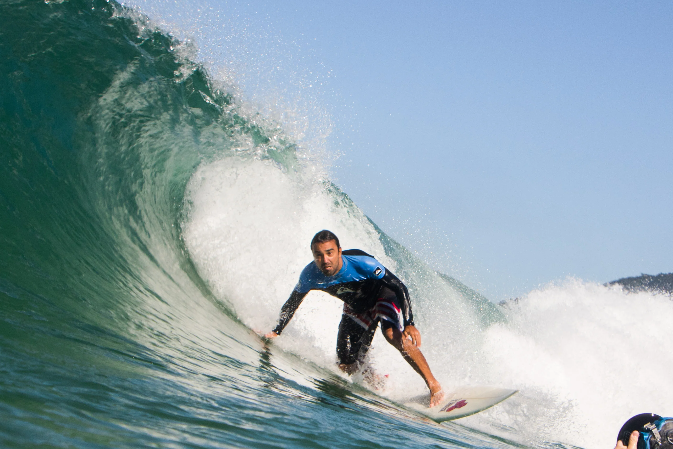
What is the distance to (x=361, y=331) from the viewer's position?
24.7 feet

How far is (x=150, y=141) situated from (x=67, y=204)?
2.71 metres

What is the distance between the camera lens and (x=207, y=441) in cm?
302

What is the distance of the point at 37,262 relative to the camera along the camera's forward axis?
18.9 ft

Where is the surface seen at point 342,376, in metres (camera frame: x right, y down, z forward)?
(0.07, 1.50, 7.42)

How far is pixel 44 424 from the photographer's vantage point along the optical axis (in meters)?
2.65

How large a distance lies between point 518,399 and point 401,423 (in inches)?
231

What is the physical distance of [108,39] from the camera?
10651 millimetres

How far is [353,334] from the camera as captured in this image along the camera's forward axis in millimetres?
7590

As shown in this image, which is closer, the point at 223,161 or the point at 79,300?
the point at 79,300

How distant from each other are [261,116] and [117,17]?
235 cm

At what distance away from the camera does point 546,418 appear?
10811mm

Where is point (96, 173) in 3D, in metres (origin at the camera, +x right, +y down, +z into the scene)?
(-2.56, -0.53, 8.66)

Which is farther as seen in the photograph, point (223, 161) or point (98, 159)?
point (223, 161)

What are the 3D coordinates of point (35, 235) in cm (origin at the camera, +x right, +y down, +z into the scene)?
(-233, 11, 628)

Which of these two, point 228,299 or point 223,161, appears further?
point 223,161

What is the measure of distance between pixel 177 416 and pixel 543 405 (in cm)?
964

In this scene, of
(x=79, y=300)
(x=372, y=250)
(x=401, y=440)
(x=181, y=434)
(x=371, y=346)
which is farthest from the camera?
(x=372, y=250)

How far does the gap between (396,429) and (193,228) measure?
490 centimetres

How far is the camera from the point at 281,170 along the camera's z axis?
11175mm

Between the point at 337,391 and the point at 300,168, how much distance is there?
584 cm

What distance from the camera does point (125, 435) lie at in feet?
9.15

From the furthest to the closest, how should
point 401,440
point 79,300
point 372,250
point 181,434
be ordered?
point 372,250, point 79,300, point 401,440, point 181,434
